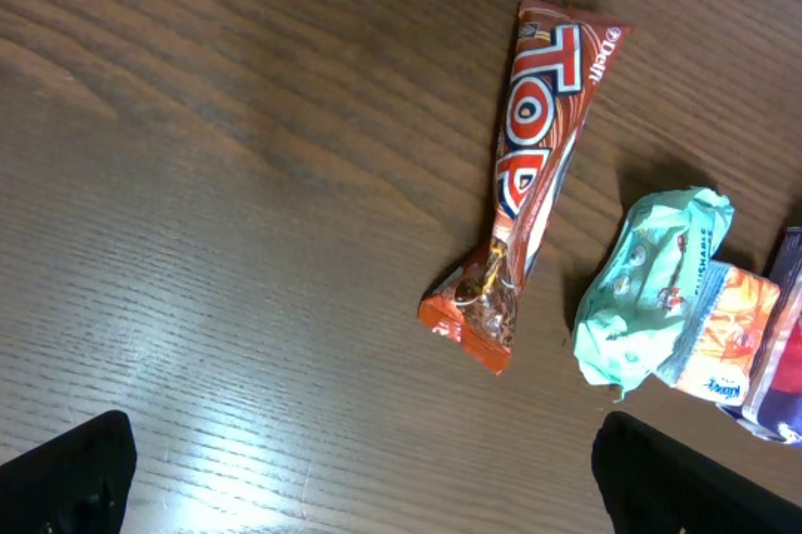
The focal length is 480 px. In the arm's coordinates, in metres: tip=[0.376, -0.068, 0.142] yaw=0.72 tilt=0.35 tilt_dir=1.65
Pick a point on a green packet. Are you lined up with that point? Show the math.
Green packet: at (637, 301)
Going straight down, the gripper lands at: (297, 285)
Gap right in the image ≈ 0.166 m
Gap up in the image ≈ -0.008 m
Image right, in the arm's axes = (cos(yaw), sin(yaw)) = (cos(0.72), sin(0.72)) = (0.752, 0.659)
Image up, in the arm's axes = (-sin(yaw), cos(yaw)) = (-0.659, 0.752)
Move = gap right × image right + gap up × image up = 0.166 × (0.752, 0.659) + (-0.008) × (-0.659, 0.752) = (0.130, 0.103) m
New position = tip + move = (0.376, -0.068) + (0.130, 0.103) = (0.506, 0.035) m
Length of the move = √(0.130² + 0.103²) = 0.166 m
Lined up (within 0.02 m)? 0.166 ≥ 0.02, so no
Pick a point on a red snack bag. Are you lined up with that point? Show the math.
Red snack bag: at (569, 42)
Going straight down, the gripper lands at: (297, 285)
Gap right in the image ≈ 0.116 m
Gap up in the image ≈ 0.111 m
Image right, in the arm's axes = (cos(yaw), sin(yaw)) = (cos(0.72), sin(0.72)) = (0.752, 0.659)
Image up, in the arm's axes = (-sin(yaw), cos(yaw)) = (-0.659, 0.752)
Move = gap right × image right + gap up × image up = 0.116 × (0.752, 0.659) + 0.111 × (-0.659, 0.752) = (0.014, 0.160) m
New position = tip + move = (0.376, -0.068) + (0.014, 0.160) = (0.390, 0.092) m
Length of the move = √(0.014² + 0.160²) = 0.161 m
Lined up (within 0.02 m)? 0.161 ≥ 0.02, so no
